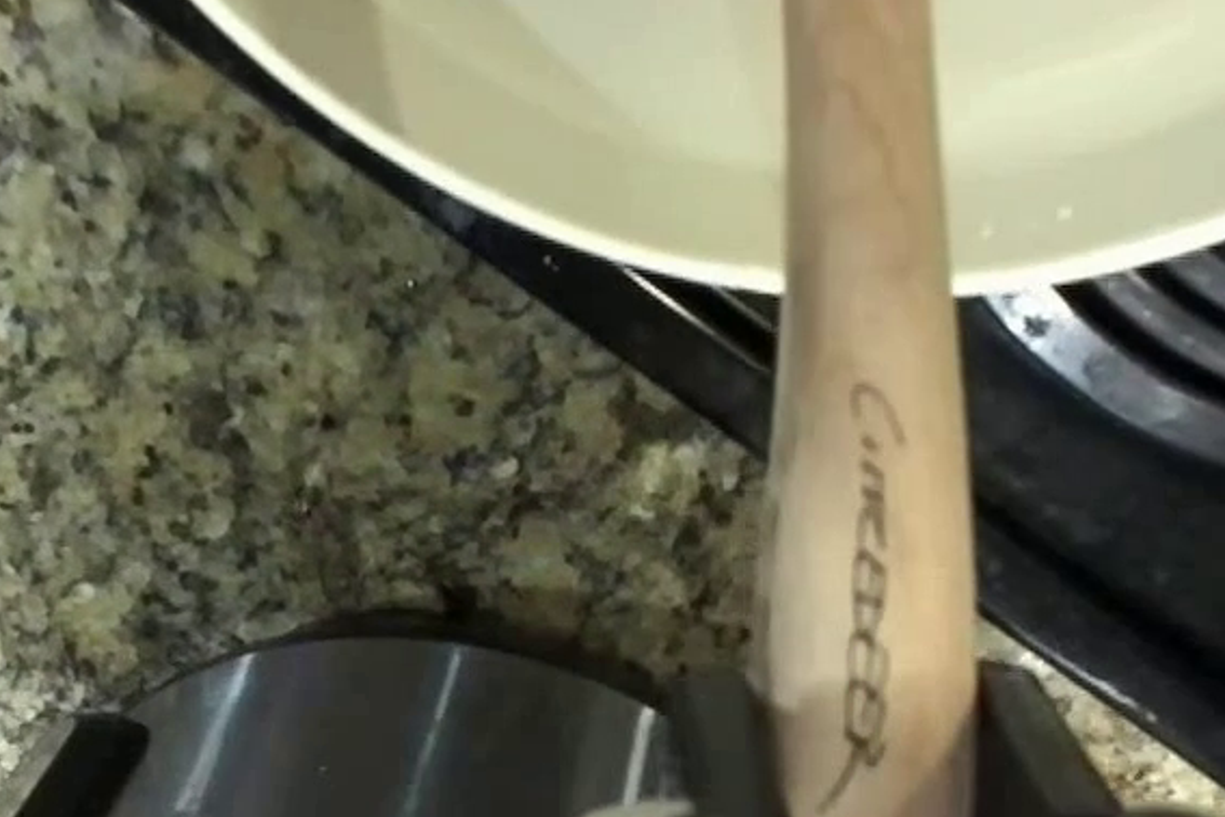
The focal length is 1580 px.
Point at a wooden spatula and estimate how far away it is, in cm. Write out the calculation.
Position in the image: (873, 476)
Endpoints: (772, 439), (968, 439)
Size in pixels = 968 - 772 = 196 px
Physical size ≈ 2.0 cm
Distance = focal length · physical size / size in pixels = 1580 · 2.0 / 196 = 16.1 cm
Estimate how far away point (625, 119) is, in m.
0.271
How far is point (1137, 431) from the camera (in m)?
0.329
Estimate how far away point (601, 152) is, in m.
0.264
